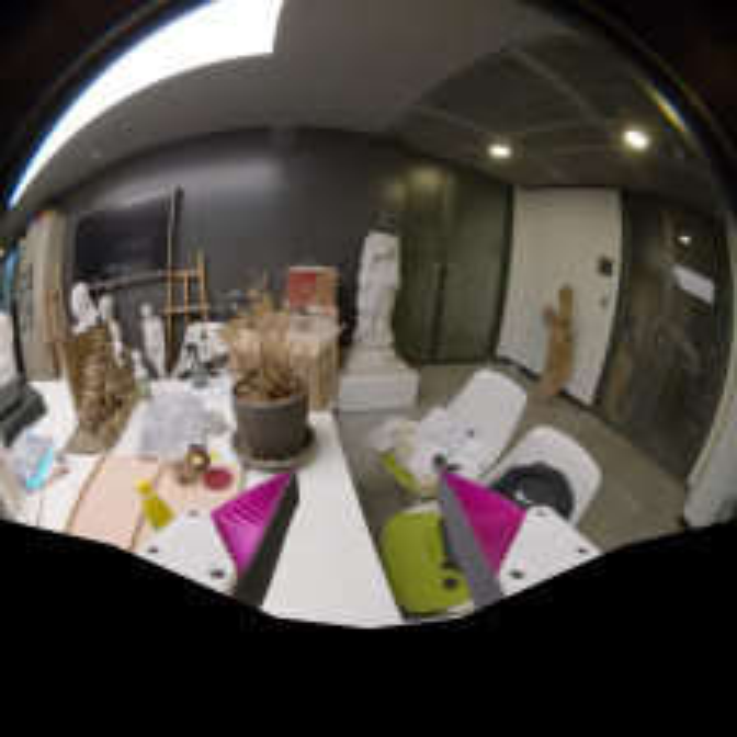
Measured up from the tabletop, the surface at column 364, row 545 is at 0.0 cm.
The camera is 57.0 cm above the tabletop.
